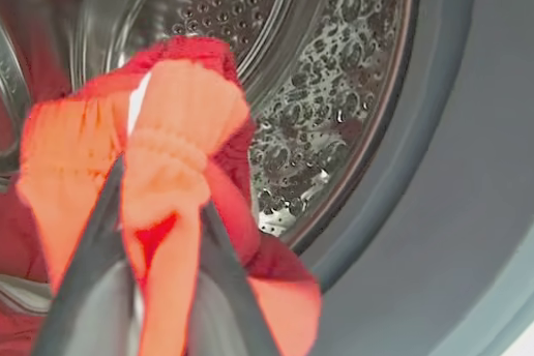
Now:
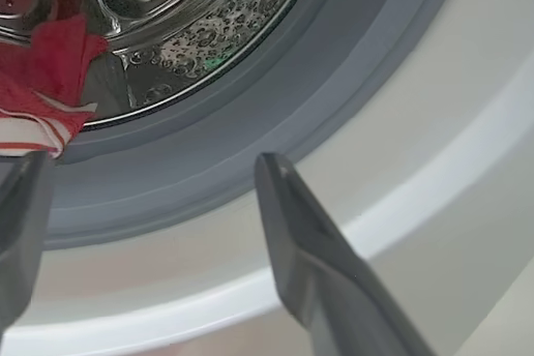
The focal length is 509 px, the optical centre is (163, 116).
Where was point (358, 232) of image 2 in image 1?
out of view
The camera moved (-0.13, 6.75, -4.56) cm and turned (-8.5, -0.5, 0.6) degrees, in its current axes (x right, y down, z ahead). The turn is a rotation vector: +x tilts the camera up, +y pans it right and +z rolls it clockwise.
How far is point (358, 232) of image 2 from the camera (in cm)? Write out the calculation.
In image 1: out of view, so can't triangulate
Depth: about 25.3 cm
